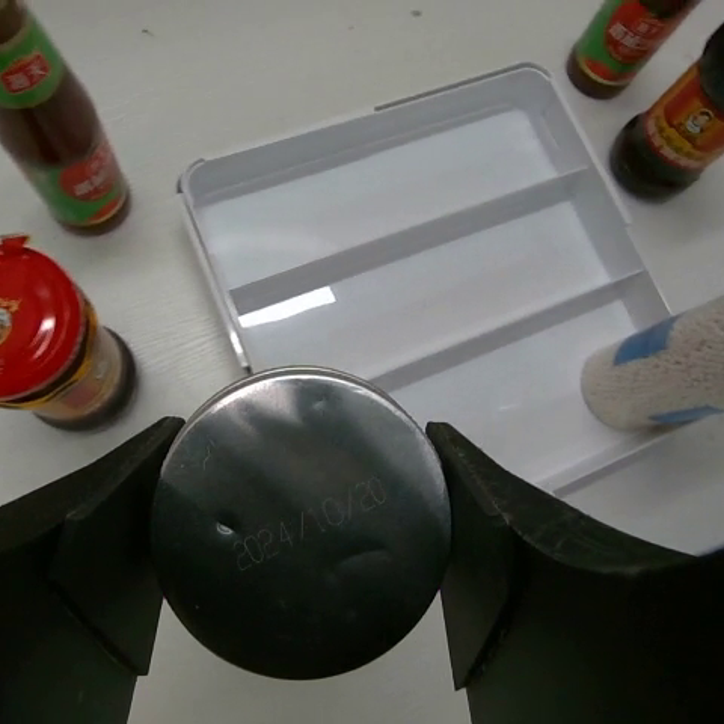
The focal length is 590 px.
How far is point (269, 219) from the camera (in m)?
0.40
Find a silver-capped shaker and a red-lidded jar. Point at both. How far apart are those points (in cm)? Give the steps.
Silver-capped shaker: at (300, 521), depth ≈ 10.7 cm
Red-lidded jar: at (6, 332), depth ≈ 23.8 cm
Offset across the image ≈ 13.2 cm
Depth offset = 23.8 - 10.7 = 13.1 cm
Straight-line distance = √(offset across the image² + depth offset²) = √(13.2² + 13.1²) = 18.6 cm
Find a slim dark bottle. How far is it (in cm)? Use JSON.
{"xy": [44, 128], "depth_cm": 28.7}
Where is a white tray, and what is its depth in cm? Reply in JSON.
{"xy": [459, 287], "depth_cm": 40.4}
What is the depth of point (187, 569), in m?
0.11
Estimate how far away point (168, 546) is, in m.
0.11
